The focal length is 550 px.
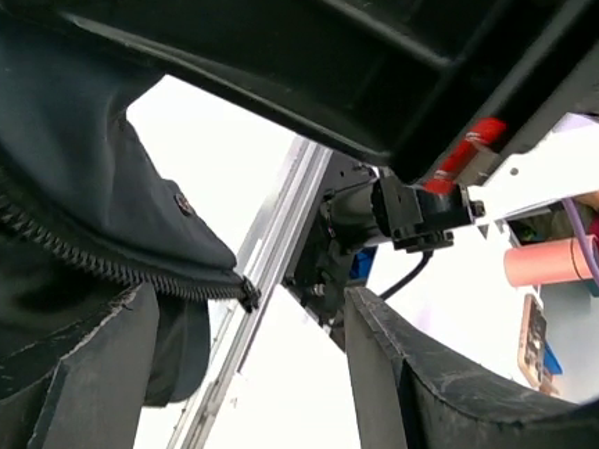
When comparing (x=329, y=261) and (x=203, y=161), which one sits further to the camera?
(x=329, y=261)

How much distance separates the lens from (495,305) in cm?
85.0

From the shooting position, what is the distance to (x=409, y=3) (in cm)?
11.1

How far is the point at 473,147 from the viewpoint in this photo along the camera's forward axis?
0.116m

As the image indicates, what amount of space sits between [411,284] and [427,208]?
233 mm

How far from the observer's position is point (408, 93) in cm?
11.5

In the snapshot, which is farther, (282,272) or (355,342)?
(282,272)

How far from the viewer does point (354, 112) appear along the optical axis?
120mm

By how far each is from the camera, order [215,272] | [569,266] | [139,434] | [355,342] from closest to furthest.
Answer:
[355,342] < [215,272] < [139,434] < [569,266]

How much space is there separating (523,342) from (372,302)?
0.851 meters

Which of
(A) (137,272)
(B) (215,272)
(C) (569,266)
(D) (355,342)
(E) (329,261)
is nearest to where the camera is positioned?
(D) (355,342)

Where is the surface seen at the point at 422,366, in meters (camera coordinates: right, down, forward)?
(0.020, 0.023, 0.089)

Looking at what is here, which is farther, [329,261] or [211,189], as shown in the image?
[329,261]

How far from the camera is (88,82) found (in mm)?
105

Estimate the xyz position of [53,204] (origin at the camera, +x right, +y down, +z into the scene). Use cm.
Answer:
(-5.6, -0.5, 12.0)

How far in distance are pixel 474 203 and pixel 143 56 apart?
0.381 meters

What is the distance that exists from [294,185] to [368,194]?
71 mm

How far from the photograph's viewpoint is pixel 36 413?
0.074m

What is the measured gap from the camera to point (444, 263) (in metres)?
0.746

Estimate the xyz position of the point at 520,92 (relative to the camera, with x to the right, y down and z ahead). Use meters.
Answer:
(0.044, -0.027, 0.112)

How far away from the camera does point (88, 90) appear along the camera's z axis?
0.106 metres

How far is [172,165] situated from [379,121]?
319 millimetres
